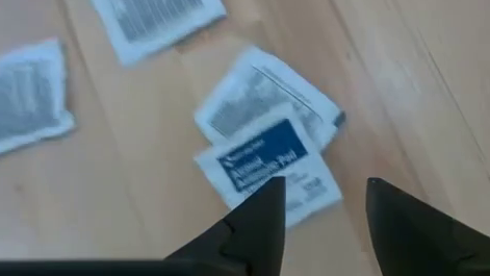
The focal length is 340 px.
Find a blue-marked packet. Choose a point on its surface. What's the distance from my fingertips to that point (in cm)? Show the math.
Where the fingertips would meet: pixel (327, 190), depth ≈ 10.9 cm
Blue-marked packet: pixel (269, 151), depth ≈ 15.2 cm
Ahead = object depth - fingertip depth = 15.2 - 10.9 = 4.3 cm
Right of the fingertips ≈ -2.2 cm
Down from the fingertips ≈ -1.0 cm
Straight-line distance = sqrt(ahead^2 + right^2 + down^2) = sqrt(4.3^2 + (-2.2)^2 + (-1.0)^2) = 4.9 cm
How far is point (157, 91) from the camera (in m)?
0.161
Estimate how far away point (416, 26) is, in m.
0.160
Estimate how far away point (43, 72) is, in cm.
16.4
